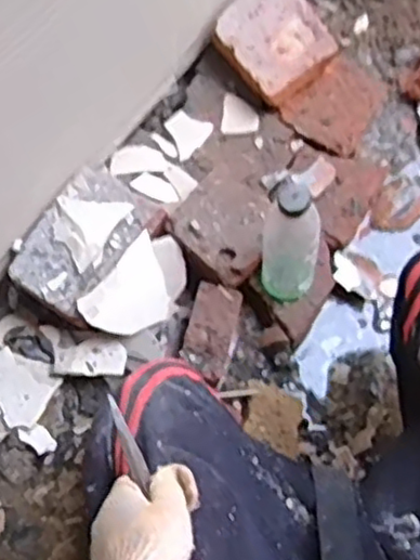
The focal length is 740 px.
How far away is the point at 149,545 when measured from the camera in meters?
0.504

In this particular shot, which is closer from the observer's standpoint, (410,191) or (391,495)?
(391,495)

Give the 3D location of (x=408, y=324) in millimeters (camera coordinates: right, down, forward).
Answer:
(175, 40, 661)

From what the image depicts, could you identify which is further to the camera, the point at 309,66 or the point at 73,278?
the point at 309,66

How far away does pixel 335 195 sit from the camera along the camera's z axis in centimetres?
88.1

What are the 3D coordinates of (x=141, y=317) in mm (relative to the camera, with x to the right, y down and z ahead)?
(-75, 41, 798)

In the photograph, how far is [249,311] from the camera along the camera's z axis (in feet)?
2.841

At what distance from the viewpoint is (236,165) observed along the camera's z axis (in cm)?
89.5

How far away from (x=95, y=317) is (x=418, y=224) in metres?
0.410

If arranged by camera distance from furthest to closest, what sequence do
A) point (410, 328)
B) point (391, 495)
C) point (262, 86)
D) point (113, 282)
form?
point (262, 86) → point (113, 282) → point (410, 328) → point (391, 495)

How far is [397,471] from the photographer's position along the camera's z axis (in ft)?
1.974

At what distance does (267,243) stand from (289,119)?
205mm

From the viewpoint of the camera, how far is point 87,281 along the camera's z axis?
783 mm

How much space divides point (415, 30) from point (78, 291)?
552mm

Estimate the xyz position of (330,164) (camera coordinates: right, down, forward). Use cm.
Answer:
(14.1, -13.5, 88.9)

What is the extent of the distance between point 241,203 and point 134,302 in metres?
0.160

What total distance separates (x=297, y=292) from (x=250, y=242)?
7.8cm

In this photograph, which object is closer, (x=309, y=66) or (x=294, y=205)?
(x=294, y=205)

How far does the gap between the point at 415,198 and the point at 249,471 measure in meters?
0.447

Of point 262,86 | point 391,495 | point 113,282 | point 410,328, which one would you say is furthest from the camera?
point 262,86

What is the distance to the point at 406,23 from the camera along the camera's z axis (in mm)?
979

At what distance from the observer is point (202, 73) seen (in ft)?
3.030

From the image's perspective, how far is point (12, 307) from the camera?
85.2 centimetres
